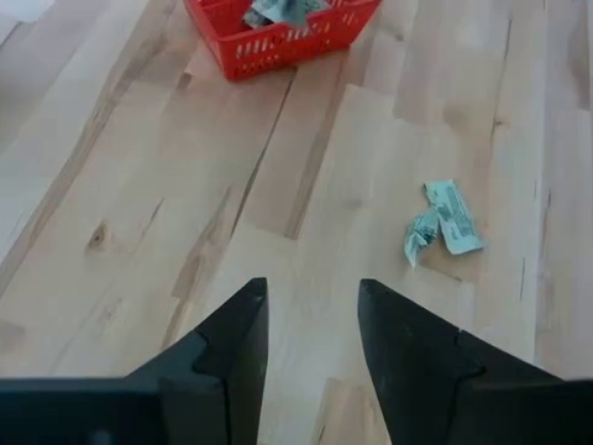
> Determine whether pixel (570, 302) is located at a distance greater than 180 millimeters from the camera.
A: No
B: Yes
B
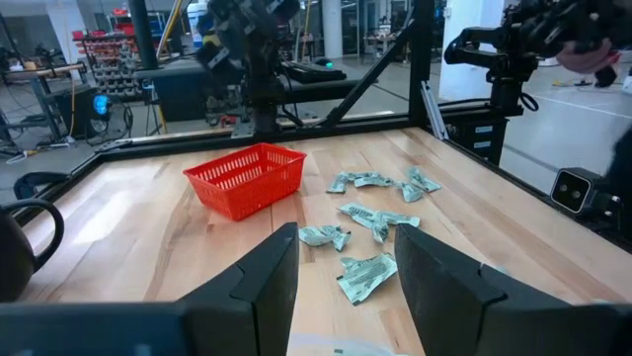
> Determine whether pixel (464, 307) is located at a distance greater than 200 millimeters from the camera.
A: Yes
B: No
B
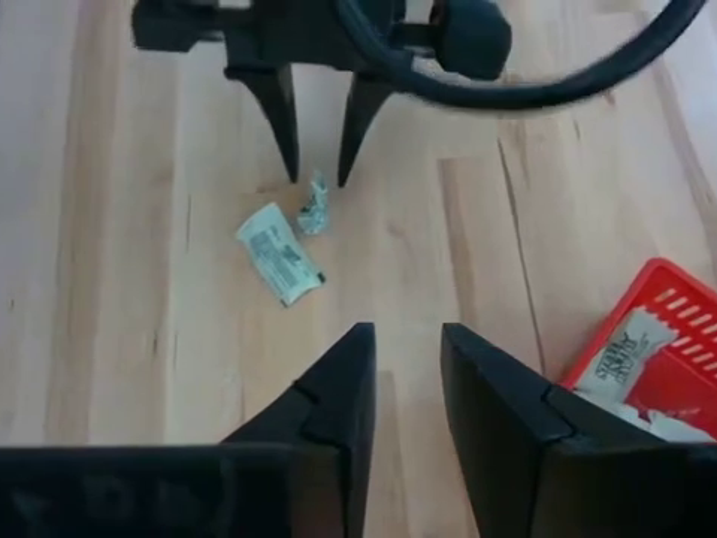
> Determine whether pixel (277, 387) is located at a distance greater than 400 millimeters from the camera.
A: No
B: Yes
A
